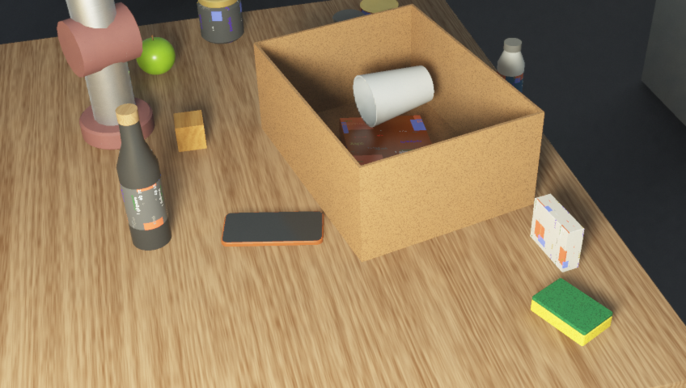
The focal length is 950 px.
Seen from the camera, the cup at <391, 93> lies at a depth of 5.1 feet.
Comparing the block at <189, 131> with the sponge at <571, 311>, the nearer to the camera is the sponge.
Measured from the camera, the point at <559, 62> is 12.0 feet away.
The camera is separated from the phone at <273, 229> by 4.7 feet.
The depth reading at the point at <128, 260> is 4.6 feet.
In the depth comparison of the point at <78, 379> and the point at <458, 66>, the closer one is the point at <78, 379>.
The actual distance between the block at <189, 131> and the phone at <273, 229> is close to 0.9 feet.
